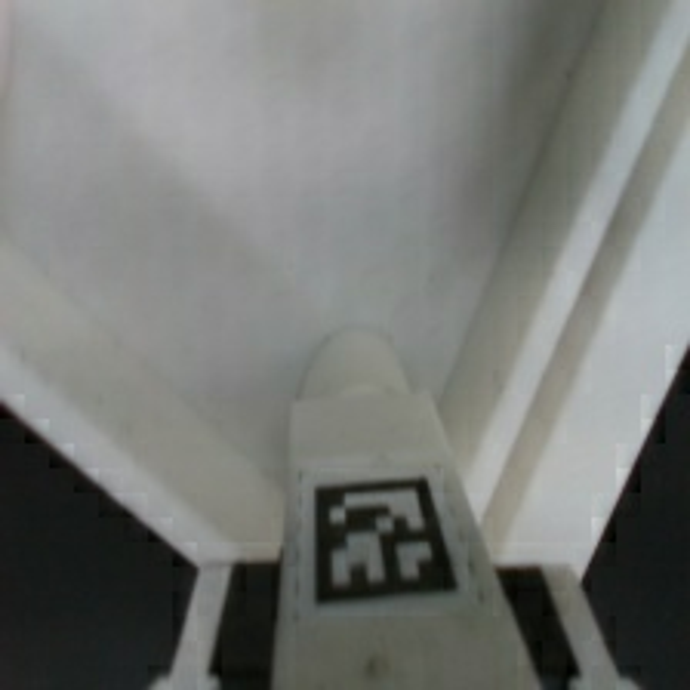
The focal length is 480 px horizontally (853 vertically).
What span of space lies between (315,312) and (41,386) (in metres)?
0.064

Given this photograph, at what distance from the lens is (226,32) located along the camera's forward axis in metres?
0.119

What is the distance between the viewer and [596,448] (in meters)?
0.115

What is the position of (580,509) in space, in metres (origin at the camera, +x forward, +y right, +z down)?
(0.117, 0.055, 0.023)

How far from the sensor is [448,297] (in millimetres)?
134

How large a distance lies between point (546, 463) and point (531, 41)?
2.36 inches

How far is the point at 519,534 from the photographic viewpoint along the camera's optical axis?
117mm

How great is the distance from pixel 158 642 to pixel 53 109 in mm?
89

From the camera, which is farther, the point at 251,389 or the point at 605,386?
the point at 251,389

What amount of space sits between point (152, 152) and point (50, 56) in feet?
0.085

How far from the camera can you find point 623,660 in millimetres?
160

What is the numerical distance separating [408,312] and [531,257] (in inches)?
1.29

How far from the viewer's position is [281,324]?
13.2cm

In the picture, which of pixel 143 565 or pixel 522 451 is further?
pixel 143 565

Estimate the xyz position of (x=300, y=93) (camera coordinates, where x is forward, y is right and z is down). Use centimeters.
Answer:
(12.3, -1.3, -3.5)

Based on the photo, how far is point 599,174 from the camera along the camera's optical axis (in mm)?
105

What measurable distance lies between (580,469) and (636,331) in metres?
0.022

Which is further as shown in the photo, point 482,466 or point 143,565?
point 143,565

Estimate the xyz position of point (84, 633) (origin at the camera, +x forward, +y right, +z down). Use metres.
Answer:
(0.145, -0.079, 0.049)

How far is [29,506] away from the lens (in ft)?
0.450

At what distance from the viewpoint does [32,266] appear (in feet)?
0.411
